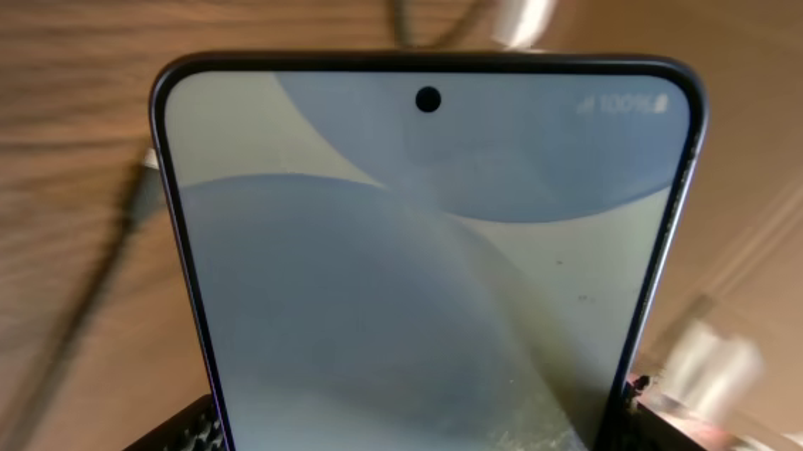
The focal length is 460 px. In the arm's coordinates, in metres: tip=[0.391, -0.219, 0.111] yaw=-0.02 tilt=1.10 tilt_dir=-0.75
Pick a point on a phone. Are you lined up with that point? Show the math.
Phone: at (424, 199)
Spot straight below the gripper: (391, 418)
Gap right in the picture ≈ 0.023 m
Gap up in the picture ≈ 0.043 m
Picture right, in the arm's axes = (cos(yaw), sin(yaw)) = (cos(-0.02), sin(-0.02)) = (1.000, -0.020)
Picture up, in the arm's axes = (-sin(yaw), cos(yaw)) = (0.020, 1.000)
Move = gap right × picture right + gap up × picture up = 0.023 × (1.000, -0.020) + 0.043 × (0.020, 1.000) = (0.024, 0.043) m
Goal = tip + move = (0.391, -0.219) + (0.024, 0.043) = (0.415, -0.176) m
Distance to move = √(0.024² + 0.043²) = 0.049 m
Lined up (within 0.02 m)? 0.049 ≥ 0.02, so no
